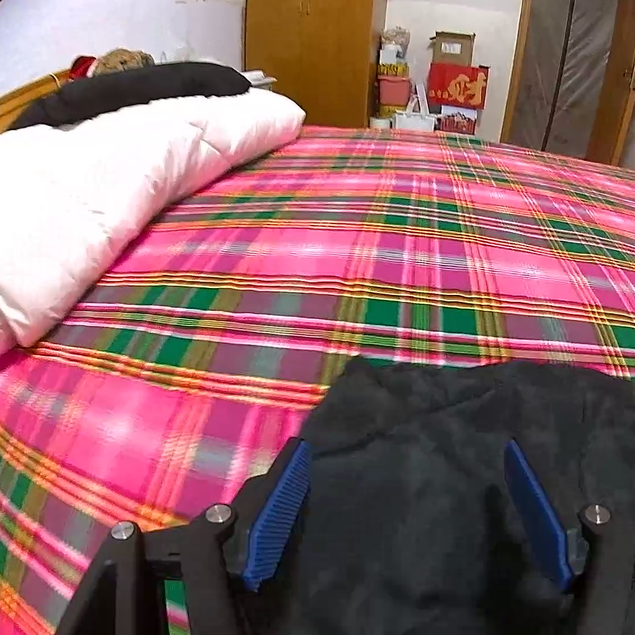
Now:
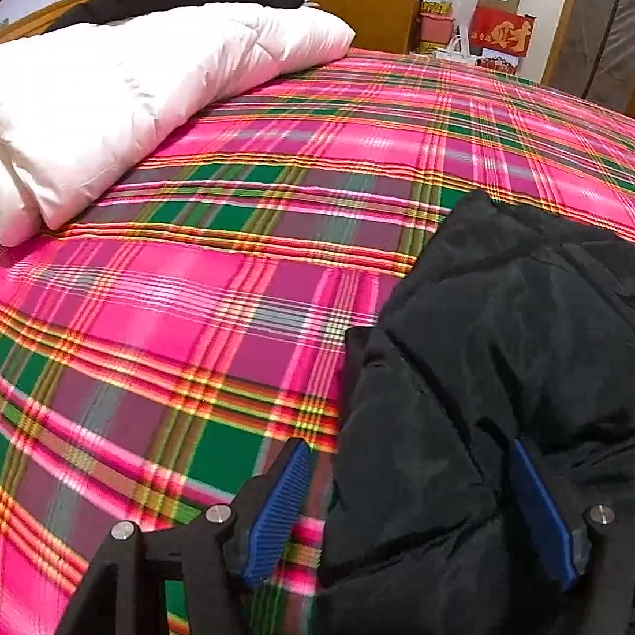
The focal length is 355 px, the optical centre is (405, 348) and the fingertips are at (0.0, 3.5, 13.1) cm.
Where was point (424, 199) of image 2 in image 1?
[348, 316]
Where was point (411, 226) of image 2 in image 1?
[332, 351]
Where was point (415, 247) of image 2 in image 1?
[333, 376]
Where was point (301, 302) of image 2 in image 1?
[231, 443]
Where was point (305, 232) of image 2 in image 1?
[235, 367]
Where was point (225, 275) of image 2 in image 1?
[167, 415]
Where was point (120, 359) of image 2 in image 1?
[90, 490]
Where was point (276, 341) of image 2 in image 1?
[211, 482]
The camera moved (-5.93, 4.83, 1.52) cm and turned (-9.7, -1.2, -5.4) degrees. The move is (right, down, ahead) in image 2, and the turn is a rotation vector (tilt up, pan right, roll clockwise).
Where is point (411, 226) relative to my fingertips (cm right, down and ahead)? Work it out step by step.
Same point in image 1: (332, 351)
Lens distortion: small
With the camera's turn undone = (332, 351) rotated by (9.7, 1.2, 5.4) degrees = (342, 284)
Disparity in x = 342 - 411 = -69 px
Pixels from centre = 342 - 405 = -63 px
Depth = (focal length * move right - pixels from centre * move ahead) / disparity = (355 * (-5.93) - (-63) * 1.52) / (-69) = (-2105.15 - (-95.76)) / (-69) = -2009.39 / (-69) = 29.1 cm
Right of the camera ~ 0.6 cm
Down from the camera ~ -10.5 cm
Offset = (right, down, depth) - fingertips = (0.6, -10.5, 29.1) - (0.0, 3.5, 13.1) = (0.6, -14.0, 16.0) cm
Would closing now pinch that exact spot? no
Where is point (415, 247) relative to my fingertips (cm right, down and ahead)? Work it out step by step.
Same point in image 1: (333, 376)
Lens distortion: small
With the camera's turn undone = (333, 376) rotated by (9.7, 1.2, 5.4) degrees = (341, 309)
Disparity in x = 341 - 415 = -74 px
Pixels from centre = 341 - 405 = -64 px
Depth = (focal length * move right - pixels from centre * move ahead) / disparity = (355 * (-5.93) - (-64) * 1.52) / (-74) = (-2105.15 - (-97.28)) / (-74) = -2007.87 / (-74) = 27.1 cm
Right of the camera ~ 0.8 cm
Down from the camera ~ -8.0 cm
Offset = (right, down, depth) - fingertips = (0.8, -8.0, 27.1) - (0.0, 3.5, 13.1) = (0.8, -11.5, 14.0) cm
Would closing now pinch that exact spot? no
